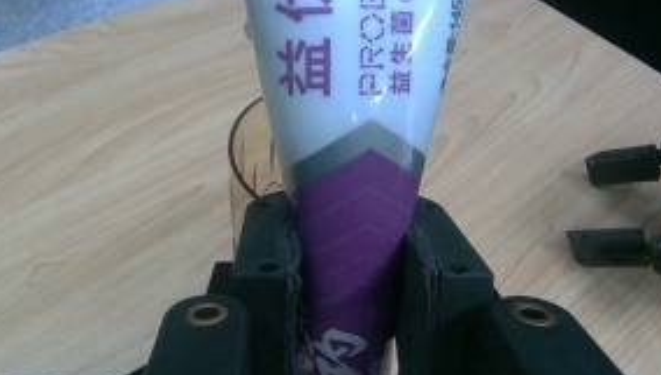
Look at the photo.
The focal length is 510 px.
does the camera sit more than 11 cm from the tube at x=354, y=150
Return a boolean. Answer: false
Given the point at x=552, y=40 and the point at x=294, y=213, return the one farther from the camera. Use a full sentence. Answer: Comparing the point at x=294, y=213 and the point at x=552, y=40, the more distant object is the point at x=552, y=40.
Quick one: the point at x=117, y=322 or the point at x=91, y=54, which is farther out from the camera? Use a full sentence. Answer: From the camera's viewpoint, the farther of the point at x=91, y=54 and the point at x=117, y=322 is the point at x=91, y=54.
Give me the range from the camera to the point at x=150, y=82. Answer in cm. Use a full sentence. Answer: The camera's distance to the point at x=150, y=82 comes out to 36.4 cm.
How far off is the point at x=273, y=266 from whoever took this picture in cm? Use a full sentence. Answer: Relative to the camera, the point at x=273, y=266 sits at a depth of 7.8 cm.
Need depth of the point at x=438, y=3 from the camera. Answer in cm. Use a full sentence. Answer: In this image, the depth of the point at x=438, y=3 is roughly 7.8 cm.
